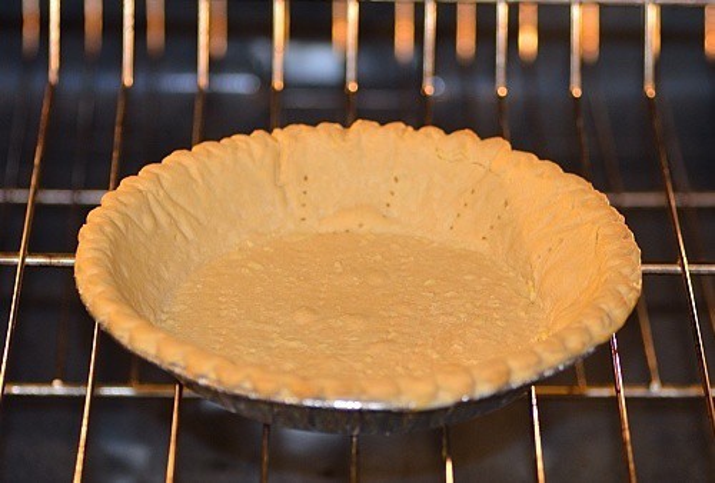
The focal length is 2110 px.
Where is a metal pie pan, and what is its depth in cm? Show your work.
Position in the image: (362, 415)
Endpoints: (190, 389), (591, 352)
Apparent span = √((591 − 190)² + (389 − 352)²) = 403 px
True span ≈ 15.2 cm
Distance = focal length × true span ÷ apparent span = 2110 × 15.2 ÷ 403 = 79.6 cm
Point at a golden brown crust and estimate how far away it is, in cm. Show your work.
Position in the image: (418, 199)
Endpoints: (79, 237), (637, 246)
Apparent span = √((637 − 79)² + (246 − 237)²) = 558 px
True span ≈ 24.4 cm
Distance = focal length × true span ÷ apparent span = 2110 × 24.4 ÷ 558 = 92.3 cm
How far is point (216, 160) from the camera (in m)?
0.94
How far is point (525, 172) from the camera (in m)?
0.94
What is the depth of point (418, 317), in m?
0.89
